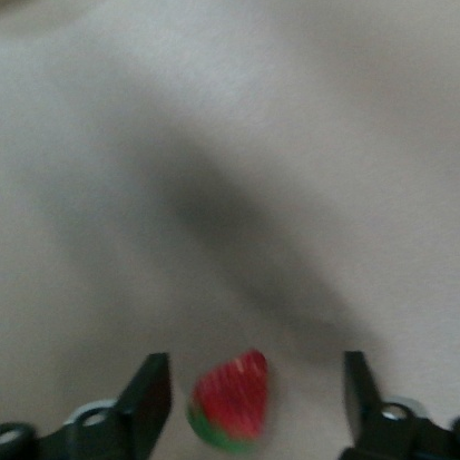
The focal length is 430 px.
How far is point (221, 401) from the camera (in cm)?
16.0
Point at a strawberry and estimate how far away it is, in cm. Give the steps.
Position in the image: (230, 397)
Edges: (189, 400), (266, 400)
Span in the image = 266 - 189 = 77 px
Real span: about 2.9 cm
Depth = focal length * real span / span in the image = 430 * 2.9 / 77 = 16.2 cm
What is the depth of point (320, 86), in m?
0.200
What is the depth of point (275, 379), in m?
0.177
